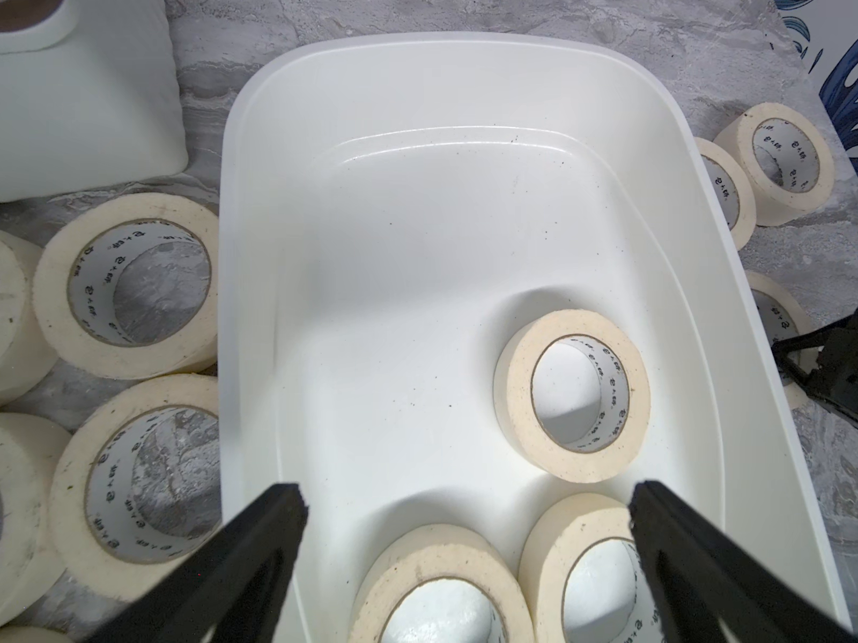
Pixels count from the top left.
Estimate the left/right move needed to align the gripper with the cream art tape roll at pixel (87, 258).
[a] 24.5 cm right
[b] 24.5 cm left
Answer: [b] 24.5 cm left
the depth at the cream art tape roll at pixel (87, 258)?
[a] 11.9 cm
[b] 23.2 cm
Answer: [b] 23.2 cm
how far up or down should you move the gripper, in its own frame, to line up on the cream art tape roll at pixel (87, 258)?
Answer: 0.6 cm up
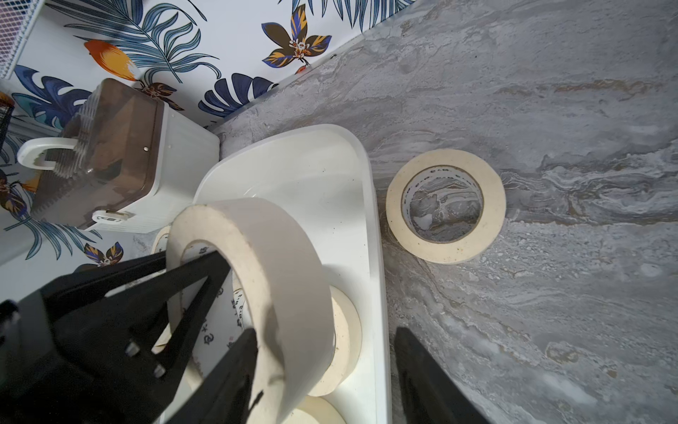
Estimate the left/right move needed to align the gripper with the cream art tape roll at pixel (446, 162).
[a] 12.7 cm right
[b] 12.7 cm left
Answer: [a] 12.7 cm right
the depth at the cream art tape roll at pixel (446, 162)?
[a] 25.9 cm
[b] 13.6 cm
Answer: [a] 25.9 cm
how far up or down should you move the gripper, in its own frame, to line up on the cream art tape roll at pixel (446, 162)?
Answer: 1.3 cm up
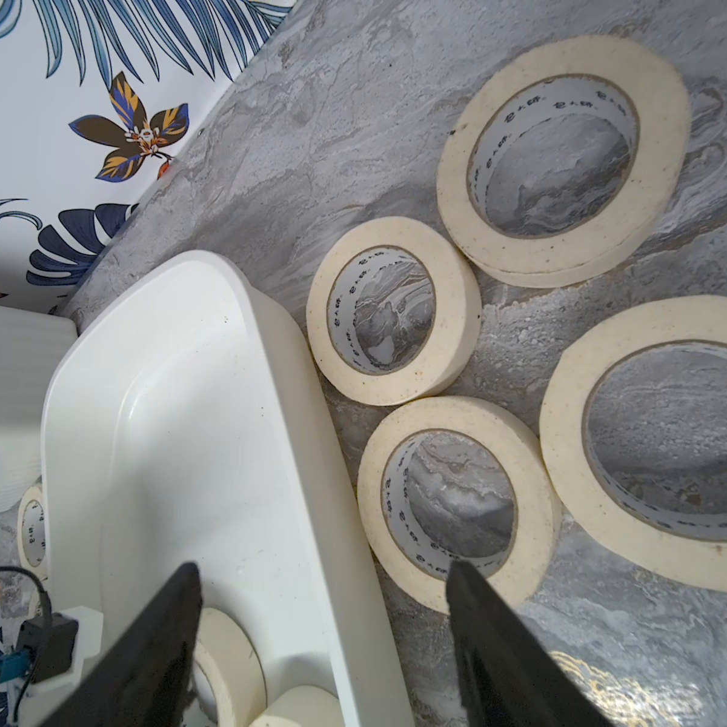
Estimate the left/right move needed to align the gripper with the cream art tape roll at pixel (598, 77).
[a] 13.4 cm right
[b] 13.4 cm left
Answer: [a] 13.4 cm right
the depth at the cream art tape roll at pixel (598, 77)?
[a] 20.3 cm
[b] 13.3 cm
[c] 8.7 cm
Answer: [a] 20.3 cm
how far up or down should you move the gripper, in its own frame, to line up on the cream art tape roll at pixel (598, 77)?
[a] 11.3 cm up
[b] 11.3 cm down
Answer: [a] 11.3 cm up
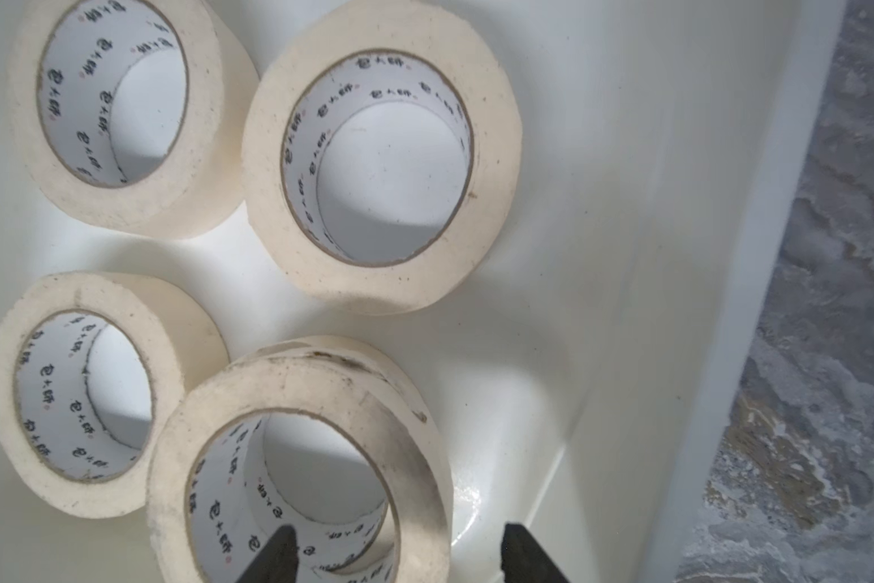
Estimate the left/right move needed to align the gripper with the top roll at pixel (79, 46).
[a] 16.3 cm right
[b] 16.3 cm left
Answer: [b] 16.3 cm left
the depth at the top roll at pixel (79, 46)?
[a] 11.8 cm
[b] 30.2 cm
[c] 18.9 cm
Answer: [c] 18.9 cm
how far up or down should you move the gripper, in its own frame, to line up on the top roll at pixel (79, 46)?
[a] 12.2 cm down
[b] 12.2 cm up
Answer: [b] 12.2 cm up
